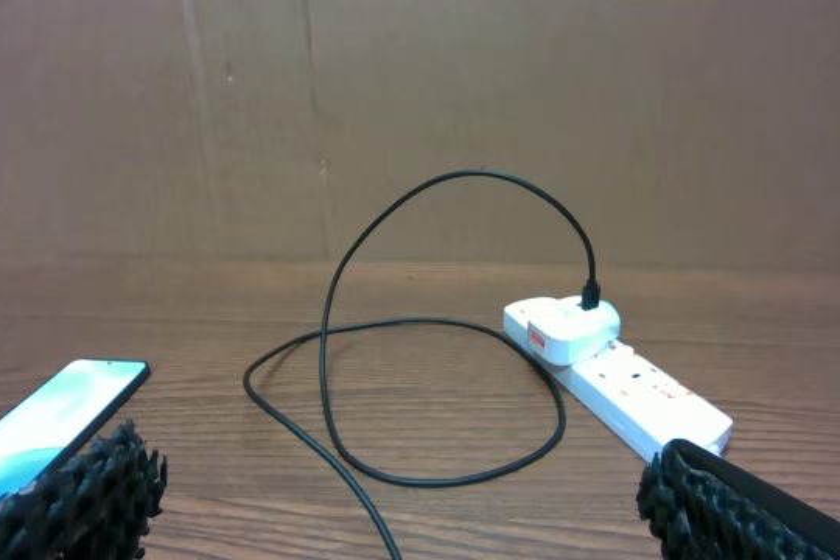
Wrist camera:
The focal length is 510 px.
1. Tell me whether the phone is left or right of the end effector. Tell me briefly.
Left, I think.
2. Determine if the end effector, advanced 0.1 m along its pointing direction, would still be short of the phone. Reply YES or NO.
YES
